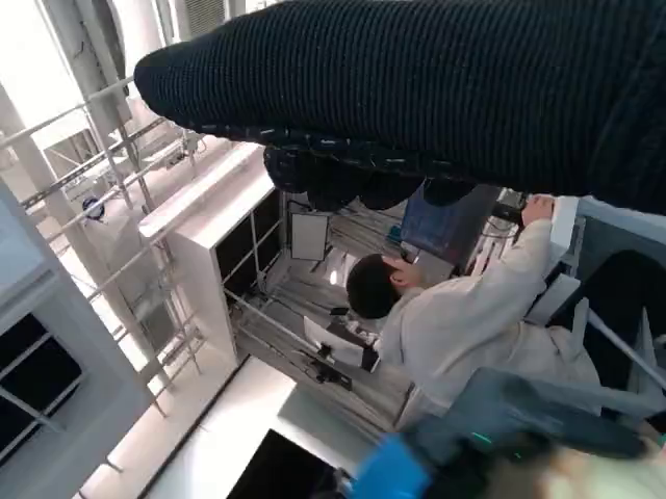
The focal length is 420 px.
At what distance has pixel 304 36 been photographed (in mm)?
69

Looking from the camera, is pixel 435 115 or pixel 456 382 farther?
pixel 456 382

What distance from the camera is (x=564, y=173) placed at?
0.063m

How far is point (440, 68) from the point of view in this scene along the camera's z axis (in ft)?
0.207

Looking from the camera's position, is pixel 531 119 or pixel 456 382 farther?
pixel 456 382

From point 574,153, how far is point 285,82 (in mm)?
47

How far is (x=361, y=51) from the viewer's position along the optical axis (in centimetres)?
6.6

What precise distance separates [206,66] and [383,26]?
3.3cm

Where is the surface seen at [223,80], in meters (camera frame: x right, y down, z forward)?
(-0.019, -0.030, 0.075)

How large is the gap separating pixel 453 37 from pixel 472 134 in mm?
15

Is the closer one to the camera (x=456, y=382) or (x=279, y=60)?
(x=279, y=60)

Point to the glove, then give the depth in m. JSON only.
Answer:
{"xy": [437, 94], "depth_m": 0.064}

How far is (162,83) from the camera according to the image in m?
0.080

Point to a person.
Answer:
(458,313)

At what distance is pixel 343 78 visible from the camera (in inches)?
2.65

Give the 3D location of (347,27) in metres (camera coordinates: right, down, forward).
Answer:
(0.002, -0.036, 0.067)

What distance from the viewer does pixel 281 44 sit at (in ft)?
0.231

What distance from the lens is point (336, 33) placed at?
0.067 meters
